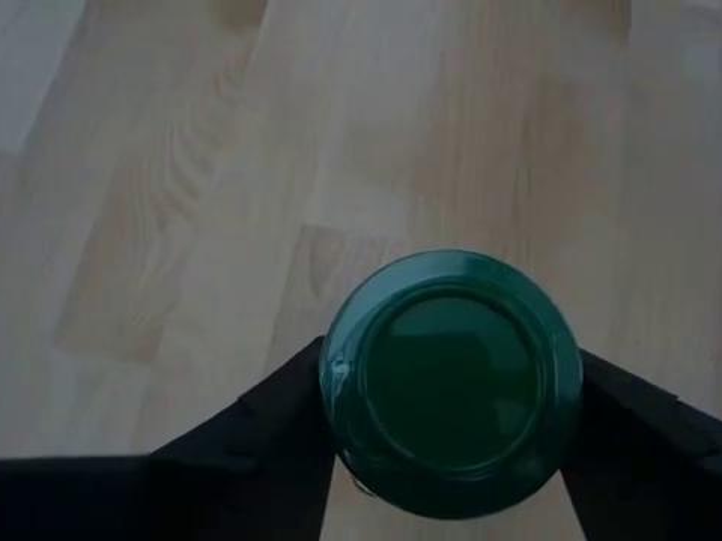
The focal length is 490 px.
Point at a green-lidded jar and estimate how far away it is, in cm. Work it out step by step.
Position in the image: (453, 361)
Edge pixels: (321, 384), (579, 384)
Size in pixels = 579 - 321 = 258 px
Physical size ~ 4.4 cm
Distance from the camera = focal length * physical size / size in pixels = 490 * 4.4 / 258 = 8.4 cm
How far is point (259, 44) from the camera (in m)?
0.228
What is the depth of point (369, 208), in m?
0.206
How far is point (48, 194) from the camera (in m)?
0.208
